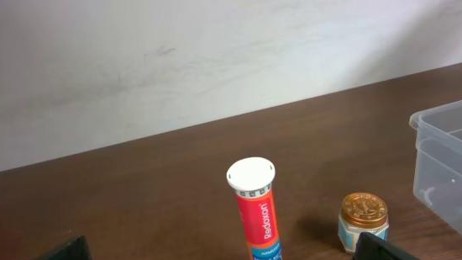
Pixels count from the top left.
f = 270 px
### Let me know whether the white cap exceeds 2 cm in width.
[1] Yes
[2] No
1

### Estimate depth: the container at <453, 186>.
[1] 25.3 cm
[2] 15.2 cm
1

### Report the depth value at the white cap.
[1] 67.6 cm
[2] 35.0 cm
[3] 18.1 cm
3

